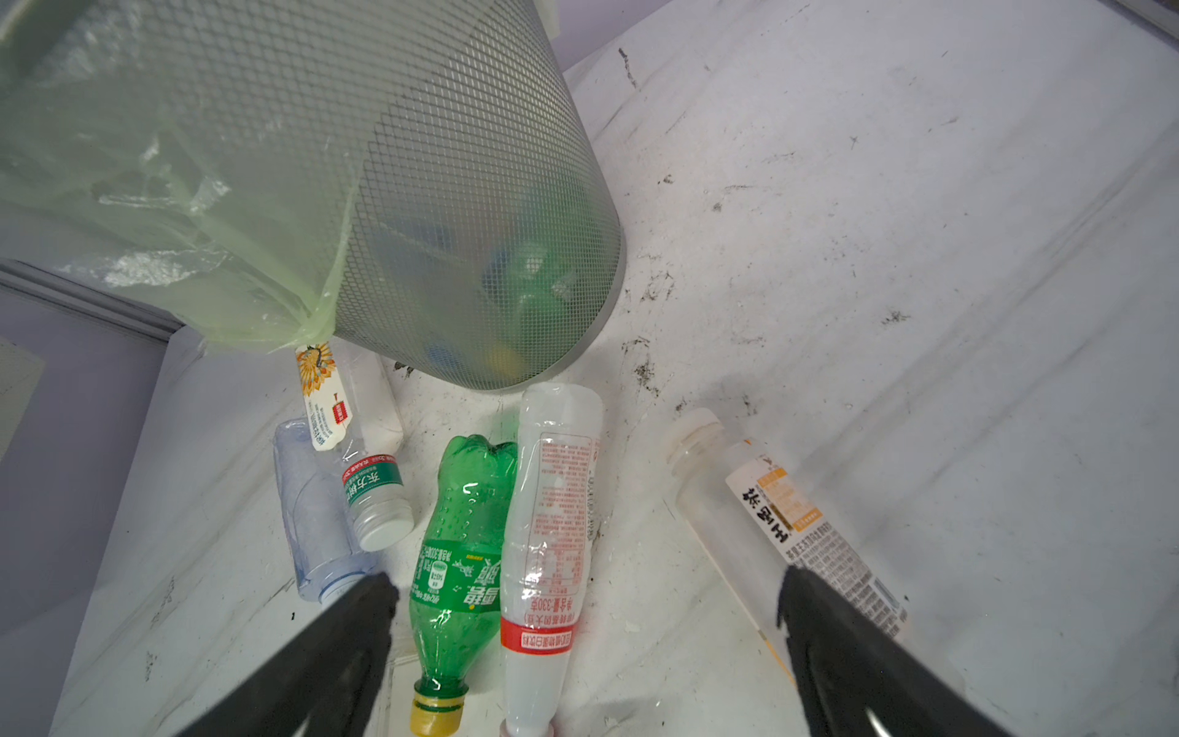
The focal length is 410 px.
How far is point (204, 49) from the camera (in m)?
0.11
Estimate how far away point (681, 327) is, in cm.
30.8
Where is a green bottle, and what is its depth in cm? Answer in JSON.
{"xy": [463, 549], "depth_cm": 25.8}
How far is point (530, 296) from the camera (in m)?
0.27
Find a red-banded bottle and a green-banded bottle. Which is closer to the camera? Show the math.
Red-banded bottle: pixel (552, 522), depth ~ 24.1 cm
Green-banded bottle: pixel (373, 484), depth ~ 32.3 cm
Comparison: 24.1 < 32.3
Closer to the camera: red-banded bottle
